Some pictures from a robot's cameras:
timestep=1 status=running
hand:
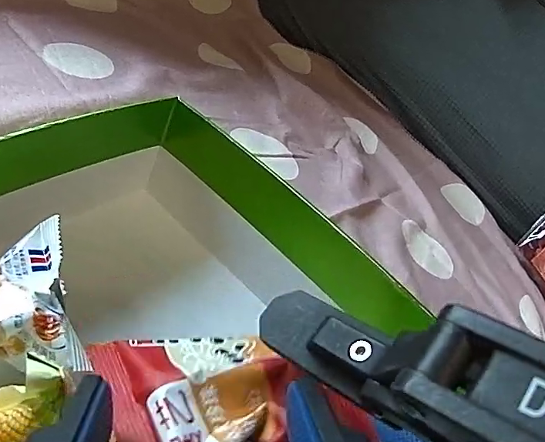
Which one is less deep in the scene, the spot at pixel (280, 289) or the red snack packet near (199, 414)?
The red snack packet near (199, 414).

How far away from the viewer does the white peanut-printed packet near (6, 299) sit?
Somewhere near 14.7 centimeters.

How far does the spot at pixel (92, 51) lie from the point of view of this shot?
The spot at pixel (92, 51) sits about 41.2 centimeters away.

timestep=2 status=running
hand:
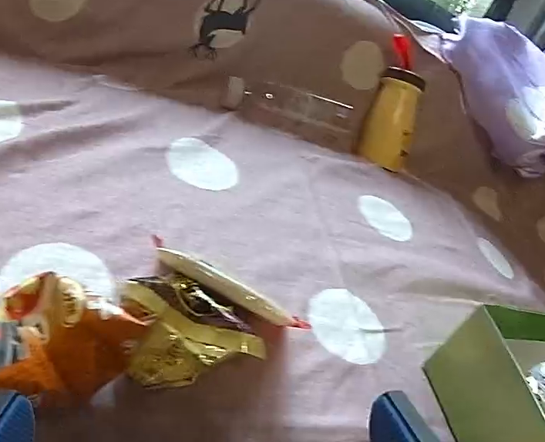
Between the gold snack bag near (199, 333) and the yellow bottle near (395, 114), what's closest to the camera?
Pretty sure it's the gold snack bag.

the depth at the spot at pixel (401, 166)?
62.6 centimeters.

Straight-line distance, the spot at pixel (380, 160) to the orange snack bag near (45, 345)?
Somewhere around 51.6 centimeters.

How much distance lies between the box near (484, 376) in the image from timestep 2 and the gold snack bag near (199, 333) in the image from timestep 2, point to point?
The distance is about 19.8 centimeters.

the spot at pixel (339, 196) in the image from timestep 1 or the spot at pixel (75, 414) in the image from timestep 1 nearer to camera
It's the spot at pixel (75, 414) in the image from timestep 1.

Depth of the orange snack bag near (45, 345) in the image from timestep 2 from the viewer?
Maybe 17.4 centimeters.

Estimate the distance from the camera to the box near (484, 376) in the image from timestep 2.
It's roughly 28.6 centimeters from the lens.

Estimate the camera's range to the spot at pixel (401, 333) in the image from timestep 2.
About 35.7 centimeters from the camera.

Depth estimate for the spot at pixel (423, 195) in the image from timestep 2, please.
59.8 centimeters from the camera.

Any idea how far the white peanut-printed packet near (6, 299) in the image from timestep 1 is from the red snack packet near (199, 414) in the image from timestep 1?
Roughly 8.4 centimeters in a straight line.

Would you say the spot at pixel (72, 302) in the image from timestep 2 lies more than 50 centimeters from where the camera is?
No

